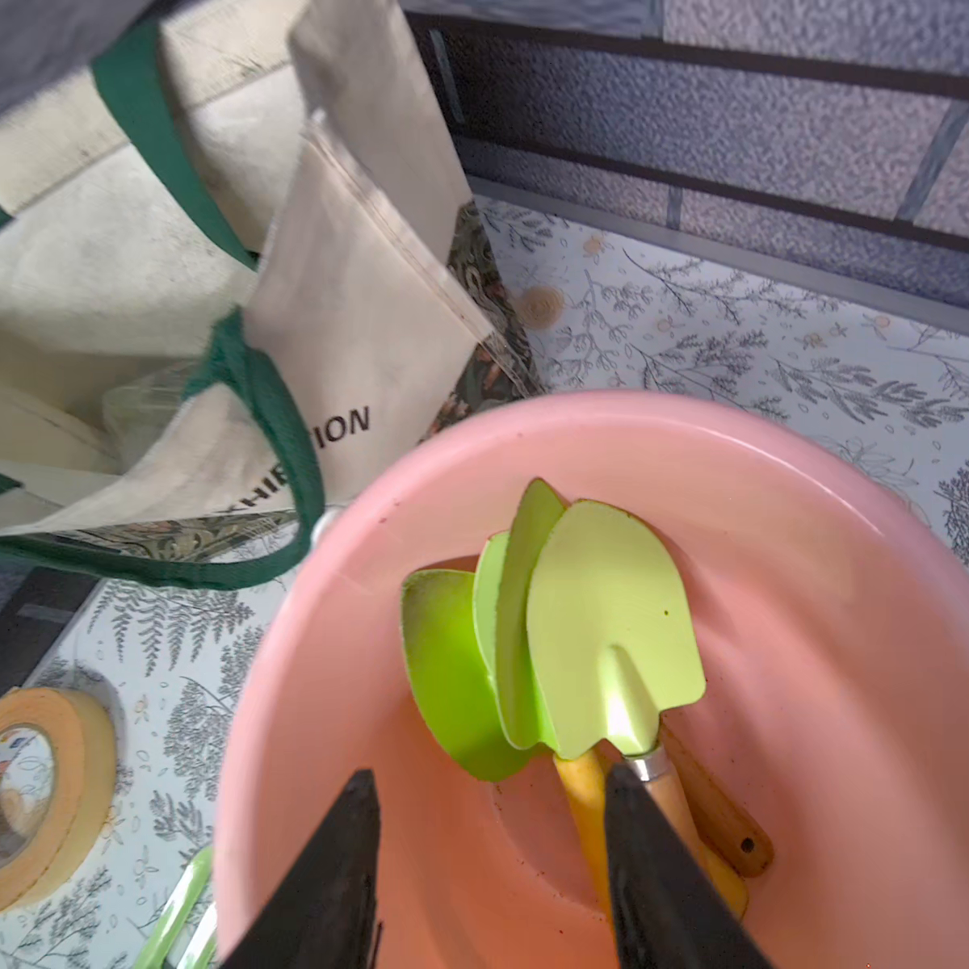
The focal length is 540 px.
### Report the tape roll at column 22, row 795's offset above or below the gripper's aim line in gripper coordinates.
down: 24.7 centimetres

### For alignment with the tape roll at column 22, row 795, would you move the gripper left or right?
left

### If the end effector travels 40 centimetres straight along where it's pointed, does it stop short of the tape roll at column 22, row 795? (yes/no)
no

